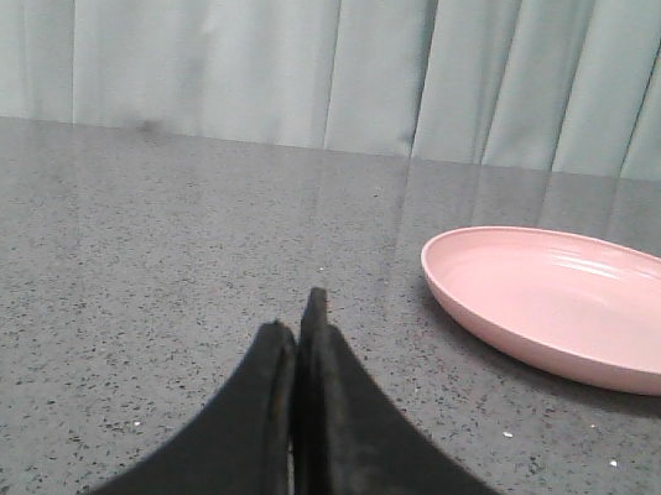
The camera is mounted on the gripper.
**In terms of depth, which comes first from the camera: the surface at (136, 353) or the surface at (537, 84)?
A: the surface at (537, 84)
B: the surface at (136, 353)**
B

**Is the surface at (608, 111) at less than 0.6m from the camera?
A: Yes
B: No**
B

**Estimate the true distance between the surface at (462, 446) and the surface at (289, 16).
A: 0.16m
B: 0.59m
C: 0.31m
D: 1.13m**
B

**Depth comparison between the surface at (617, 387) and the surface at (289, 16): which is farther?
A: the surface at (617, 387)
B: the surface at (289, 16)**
B

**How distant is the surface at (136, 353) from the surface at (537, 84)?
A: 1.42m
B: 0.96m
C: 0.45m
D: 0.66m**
D

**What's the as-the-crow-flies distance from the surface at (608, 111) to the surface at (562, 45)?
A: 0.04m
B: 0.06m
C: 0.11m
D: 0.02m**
C

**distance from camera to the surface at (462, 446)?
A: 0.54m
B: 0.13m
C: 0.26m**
C

